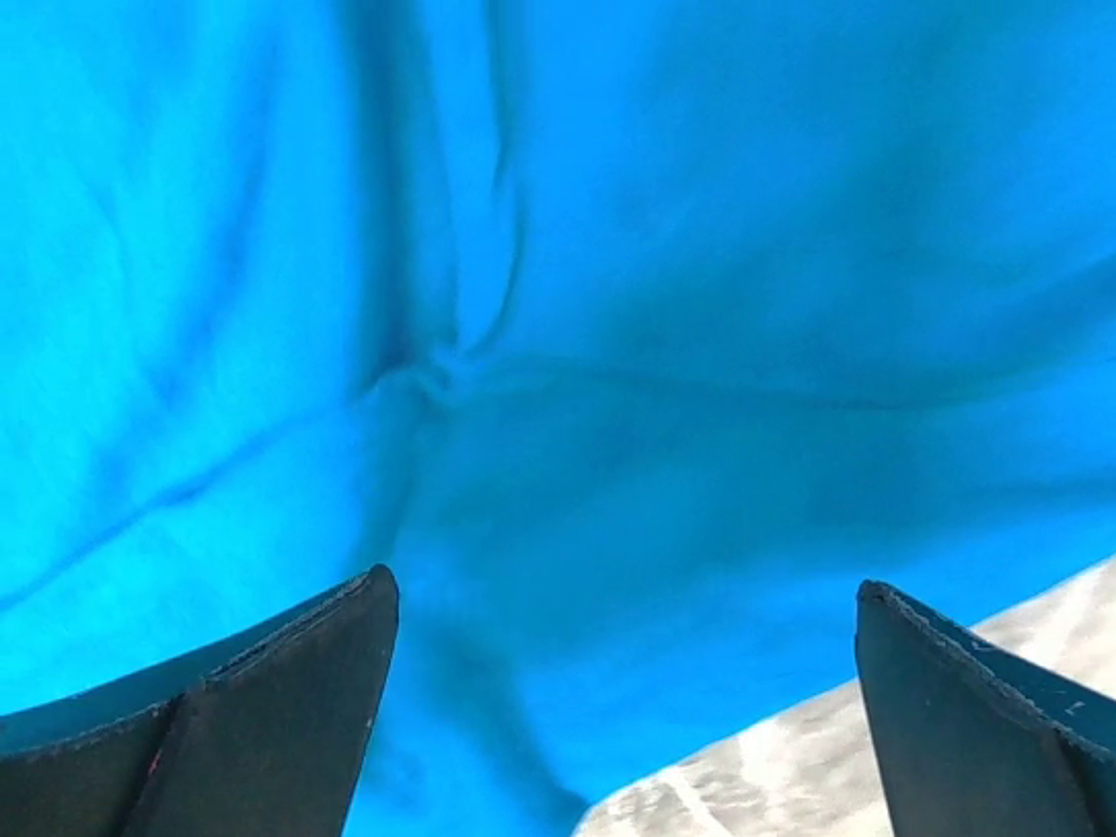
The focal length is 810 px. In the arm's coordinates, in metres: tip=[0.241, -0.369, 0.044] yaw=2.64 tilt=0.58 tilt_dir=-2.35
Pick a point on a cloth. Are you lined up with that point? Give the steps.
Cloth: at (646, 323)
Spot straight below the gripper: (606, 540)
Gap right in the picture ≈ 0.008 m
Gap up in the picture ≈ 0.046 m
Picture right, in the arm's axes = (cos(yaw), sin(yaw)) = (cos(2.64), sin(2.64)) = (-0.877, 0.481)
Picture up, in the arm's axes = (-sin(yaw), cos(yaw)) = (-0.481, -0.877)
Move = gap right × picture right + gap up × picture up = 0.008 × (-0.877, 0.481) + 0.046 × (-0.481, -0.877) = (-0.029, -0.036) m
Target = tip + move = (0.241, -0.369) + (-0.029, -0.036) = (0.212, -0.405) m
Length of the move = √((-0.029)² + (-0.036)²) = 0.046 m
Lined up (within 0.02 m)? 0.046 ≥ 0.02, so no
